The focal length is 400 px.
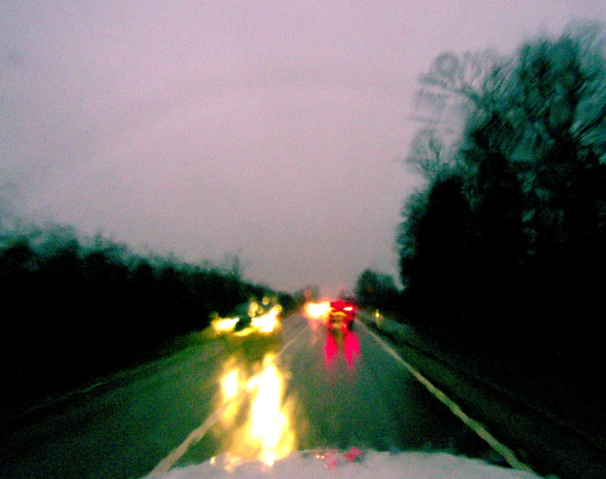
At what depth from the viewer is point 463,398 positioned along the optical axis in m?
6.00

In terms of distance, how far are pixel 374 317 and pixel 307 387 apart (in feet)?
52.8

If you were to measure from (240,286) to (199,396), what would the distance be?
31.7 m

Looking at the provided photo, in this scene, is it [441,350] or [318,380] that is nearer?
[318,380]

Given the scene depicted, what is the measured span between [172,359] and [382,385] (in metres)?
7.69

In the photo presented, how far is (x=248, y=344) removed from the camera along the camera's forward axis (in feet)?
50.3

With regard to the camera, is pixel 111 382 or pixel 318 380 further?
pixel 111 382

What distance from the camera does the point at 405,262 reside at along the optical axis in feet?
107

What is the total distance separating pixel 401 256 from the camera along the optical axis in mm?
32320

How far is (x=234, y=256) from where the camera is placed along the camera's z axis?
38250 mm

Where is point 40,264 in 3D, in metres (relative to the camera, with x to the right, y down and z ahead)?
(-8.63, 0.89, 13.83)

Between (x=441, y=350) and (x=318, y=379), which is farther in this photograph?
(x=441, y=350)

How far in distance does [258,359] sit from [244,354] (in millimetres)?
593

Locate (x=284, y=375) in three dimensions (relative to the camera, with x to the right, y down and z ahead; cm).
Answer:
(-37, 274, 783)

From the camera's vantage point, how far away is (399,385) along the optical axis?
22.1 ft

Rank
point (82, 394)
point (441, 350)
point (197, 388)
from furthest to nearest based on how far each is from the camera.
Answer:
point (441, 350) > point (82, 394) > point (197, 388)

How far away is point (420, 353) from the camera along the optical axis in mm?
11563

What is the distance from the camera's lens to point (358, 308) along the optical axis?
2132 cm

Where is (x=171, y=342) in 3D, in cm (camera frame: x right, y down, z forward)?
(-727, 567, 2205)

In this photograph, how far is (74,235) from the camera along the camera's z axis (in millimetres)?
30461

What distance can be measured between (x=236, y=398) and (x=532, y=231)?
57.6 ft

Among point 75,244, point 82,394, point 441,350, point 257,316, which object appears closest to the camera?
point 82,394

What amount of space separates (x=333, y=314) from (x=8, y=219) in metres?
20.5
